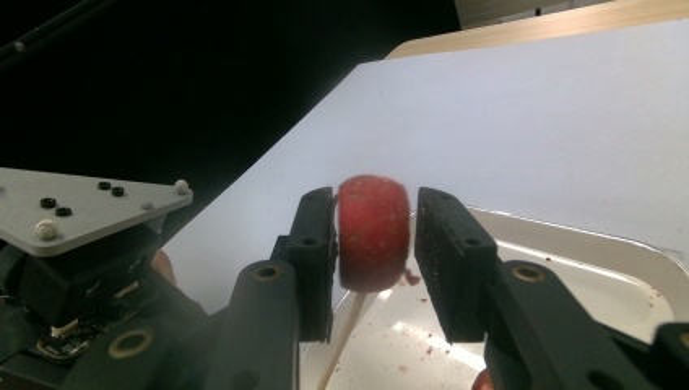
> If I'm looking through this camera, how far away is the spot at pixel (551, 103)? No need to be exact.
28 cm
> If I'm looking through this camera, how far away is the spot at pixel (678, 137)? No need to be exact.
20 cm
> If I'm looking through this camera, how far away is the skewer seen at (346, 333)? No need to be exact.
22 cm
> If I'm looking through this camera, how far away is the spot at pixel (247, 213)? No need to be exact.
40 cm
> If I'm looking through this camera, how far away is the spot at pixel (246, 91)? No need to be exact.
107 cm
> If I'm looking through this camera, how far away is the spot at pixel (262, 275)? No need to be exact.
7 cm
